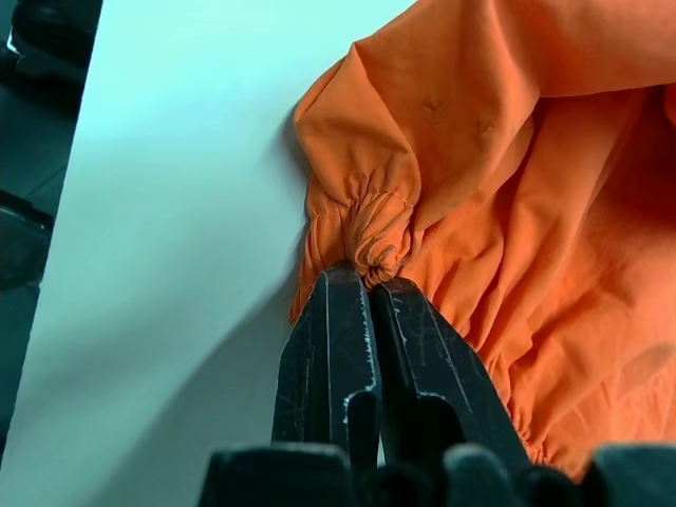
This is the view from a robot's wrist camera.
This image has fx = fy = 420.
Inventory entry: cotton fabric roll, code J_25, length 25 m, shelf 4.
How far into the scene is the spot at 220,299, counting from the camera? [millimetres] Return JSON.
=> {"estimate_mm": 107}
What's the distance from my viewpoint to the point at 375,226? [millimetres] Return JSON.
=> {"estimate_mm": 92}
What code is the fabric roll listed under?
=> The fabric roll is listed under code J_25.
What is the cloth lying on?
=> A pale, smooth tabletop.
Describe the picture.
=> A black two-jawed gripper pinches a gathered part of a crumpled orange garment or cloth on a pale table.
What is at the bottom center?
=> It is a black gripper with two scuffed, tapered jaws.
